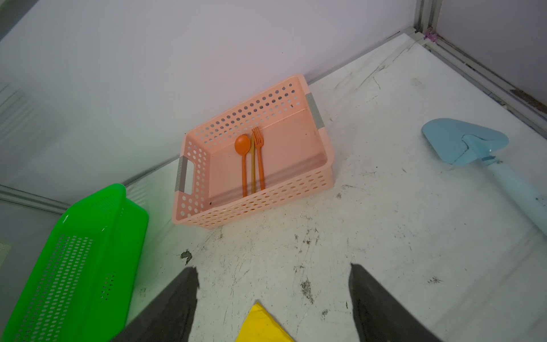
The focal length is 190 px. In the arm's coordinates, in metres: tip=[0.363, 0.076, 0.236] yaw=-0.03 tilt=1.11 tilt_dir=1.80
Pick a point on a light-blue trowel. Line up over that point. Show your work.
Light-blue trowel: at (462, 141)
Where the gripper would land: (343, 289)
Gap right in the picture ~ 0.189 m
Gap up in the picture ~ 0.151 m
Picture right, in the arm's axes = (cos(yaw), sin(yaw)) = (cos(-0.03), sin(-0.03)) = (1.000, -0.030)
Picture up, in the arm's axes = (-sin(yaw), cos(yaw)) = (0.030, 1.000)
Move = gap right * picture right + gap up * picture up = 0.189 * (1.000, -0.030) + 0.151 * (0.030, 1.000) = (0.194, 0.145) m
Target = tip + move = (0.363, 0.076) + (0.194, 0.145) = (0.557, 0.221) m
Distance to move = sqrt(0.194**2 + 0.145**2) = 0.242 m
Lined up before moving (within 0.02 m)? 0.242 >= 0.02, so no
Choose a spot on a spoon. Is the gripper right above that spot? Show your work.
Spoon: at (242, 145)
Where the gripper would land: (343, 289)
Gap right in the picture ~ -0.163 m
Gap up in the picture ~ 0.270 m
Picture right, in the arm's axes = (cos(yaw), sin(yaw)) = (cos(-0.03), sin(-0.03)) = (1.000, -0.030)
Picture up, in the arm's axes = (-sin(yaw), cos(yaw)) = (0.030, 1.000)
Move = gap right * picture right + gap up * picture up = -0.163 * (1.000, -0.030) + 0.270 * (0.030, 1.000) = (-0.155, 0.275) m
Target = tip + move = (0.363, 0.076) + (-0.155, 0.275) = (0.208, 0.351) m
Distance to move = sqrt((-0.155)**2 + 0.275**2) = 0.316 m
Lined up (within 0.02 m)? 0.316 >= 0.02, so no
